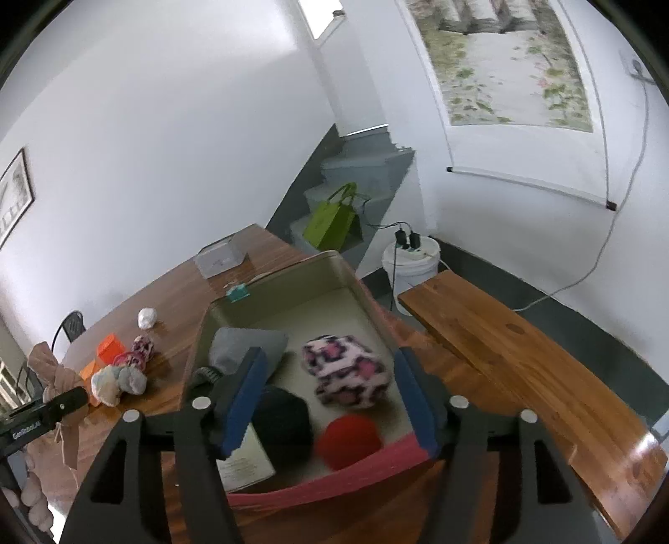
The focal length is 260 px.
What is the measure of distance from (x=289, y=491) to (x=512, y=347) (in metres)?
0.591

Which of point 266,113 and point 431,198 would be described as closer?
point 431,198

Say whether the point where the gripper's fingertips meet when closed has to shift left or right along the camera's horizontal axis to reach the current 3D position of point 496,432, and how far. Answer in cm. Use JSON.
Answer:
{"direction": "right", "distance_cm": 5.2}

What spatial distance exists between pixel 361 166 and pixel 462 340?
1.193 meters

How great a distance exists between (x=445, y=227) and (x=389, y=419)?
132.6cm

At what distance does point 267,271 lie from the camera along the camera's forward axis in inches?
18.88

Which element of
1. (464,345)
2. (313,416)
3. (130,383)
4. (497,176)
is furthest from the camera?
(497,176)

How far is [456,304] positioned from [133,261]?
2.220m

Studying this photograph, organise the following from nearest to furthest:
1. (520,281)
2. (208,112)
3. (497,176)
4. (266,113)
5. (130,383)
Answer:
(130,383) < (497,176) < (520,281) < (208,112) < (266,113)

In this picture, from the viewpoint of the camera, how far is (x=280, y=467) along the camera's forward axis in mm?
149

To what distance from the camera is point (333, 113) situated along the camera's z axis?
1.814m

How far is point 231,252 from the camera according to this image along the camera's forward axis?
0.549 metres

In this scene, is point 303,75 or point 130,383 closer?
point 130,383

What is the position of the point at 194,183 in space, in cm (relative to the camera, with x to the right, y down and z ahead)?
(-102.6, -76.9, 165.1)

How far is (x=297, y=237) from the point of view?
1.897 metres

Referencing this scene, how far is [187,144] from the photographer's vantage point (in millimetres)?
1496

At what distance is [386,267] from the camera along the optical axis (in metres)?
1.262

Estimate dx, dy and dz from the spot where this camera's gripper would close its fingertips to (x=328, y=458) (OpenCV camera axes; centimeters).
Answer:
(-0.1, 7.2, 0.4)

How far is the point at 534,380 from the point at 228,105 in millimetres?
2251

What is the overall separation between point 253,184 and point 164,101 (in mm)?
1053

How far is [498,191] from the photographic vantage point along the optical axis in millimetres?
837

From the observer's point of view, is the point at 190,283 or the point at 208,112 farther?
the point at 208,112

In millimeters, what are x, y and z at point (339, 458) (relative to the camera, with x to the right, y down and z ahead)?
(6, 106, 132)

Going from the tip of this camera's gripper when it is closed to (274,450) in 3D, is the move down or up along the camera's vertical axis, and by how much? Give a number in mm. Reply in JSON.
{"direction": "down", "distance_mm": 74}

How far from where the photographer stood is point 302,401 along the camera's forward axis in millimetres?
164

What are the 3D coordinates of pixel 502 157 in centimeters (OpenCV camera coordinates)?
(66.3, -48.9, 72.4)

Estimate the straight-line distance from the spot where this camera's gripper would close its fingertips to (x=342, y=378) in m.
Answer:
0.033
